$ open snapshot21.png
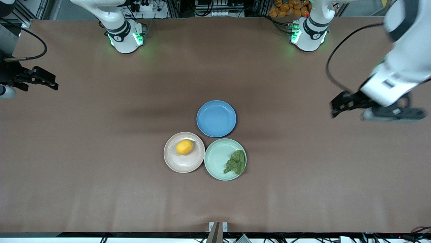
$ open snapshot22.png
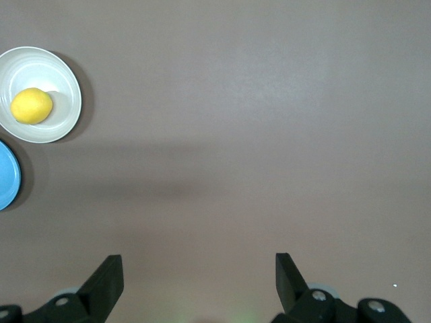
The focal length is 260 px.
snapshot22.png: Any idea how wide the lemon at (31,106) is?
roughly 8.0 cm

